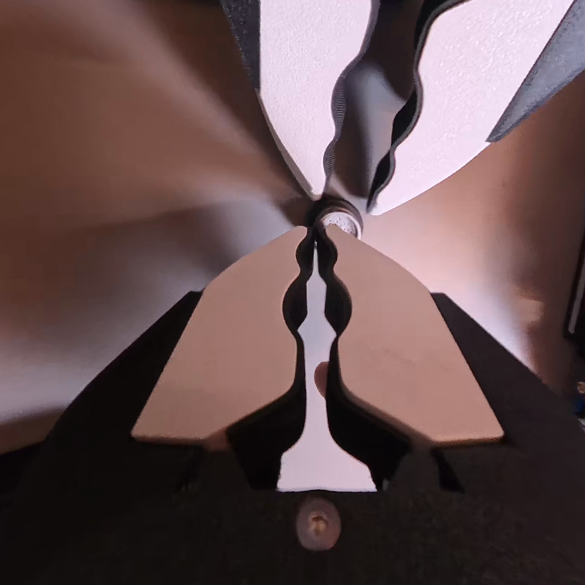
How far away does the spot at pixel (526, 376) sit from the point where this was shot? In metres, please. 0.073 metres
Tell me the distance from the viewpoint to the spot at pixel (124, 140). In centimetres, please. 15.3 centimetres
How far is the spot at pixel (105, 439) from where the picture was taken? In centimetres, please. 6.8 centimetres
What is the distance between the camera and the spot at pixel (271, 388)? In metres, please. 0.074 metres
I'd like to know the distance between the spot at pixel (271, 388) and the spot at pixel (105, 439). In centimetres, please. 2.8 centimetres
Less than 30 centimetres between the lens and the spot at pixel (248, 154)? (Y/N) Y
